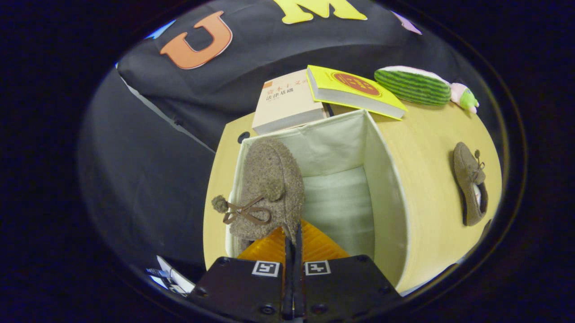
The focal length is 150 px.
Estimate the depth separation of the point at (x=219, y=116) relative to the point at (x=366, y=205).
41.6 centimetres.
